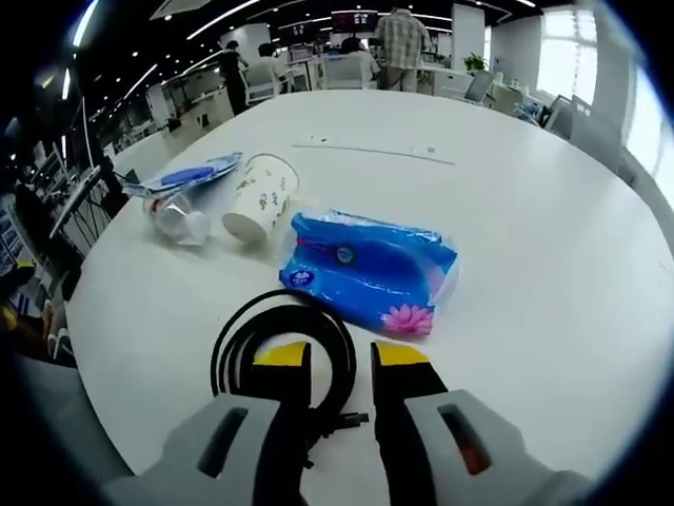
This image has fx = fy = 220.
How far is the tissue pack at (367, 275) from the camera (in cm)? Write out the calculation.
Physical size ≈ 8.3 cm
Edge pixels: (356, 325), (379, 222)
Size in the image = √((379 − 356)² + (325 − 222)²) = 106 px
Distance = focal length × physical size / size in the image = 220 × 8.3 / 106 = 17.2 cm
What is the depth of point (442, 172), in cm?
29.3
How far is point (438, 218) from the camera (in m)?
0.231
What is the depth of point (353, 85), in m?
1.846
